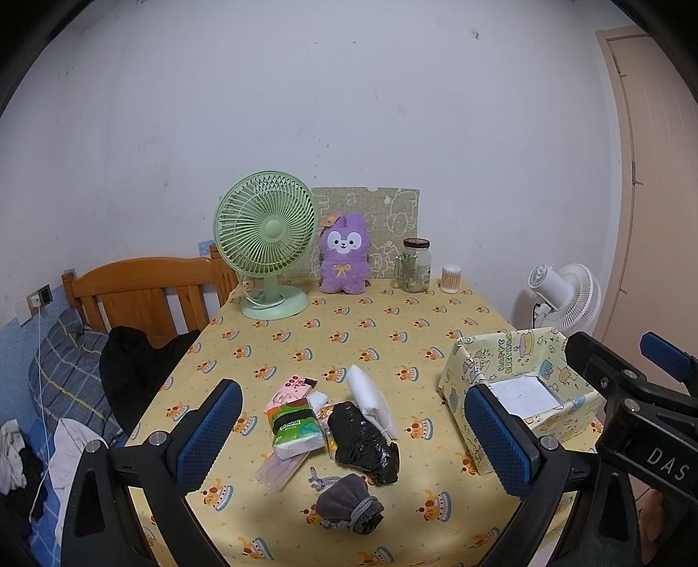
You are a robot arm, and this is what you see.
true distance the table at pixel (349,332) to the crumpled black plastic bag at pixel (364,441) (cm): 31.6
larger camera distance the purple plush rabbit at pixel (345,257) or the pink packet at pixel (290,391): purple plush rabbit
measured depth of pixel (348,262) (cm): 70.0
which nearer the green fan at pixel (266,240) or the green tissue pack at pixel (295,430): green tissue pack
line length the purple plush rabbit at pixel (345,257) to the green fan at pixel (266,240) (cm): 25.8
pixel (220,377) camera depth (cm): 40.8
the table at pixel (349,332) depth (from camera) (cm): 54.9
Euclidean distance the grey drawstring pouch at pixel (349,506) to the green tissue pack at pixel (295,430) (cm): 9.8
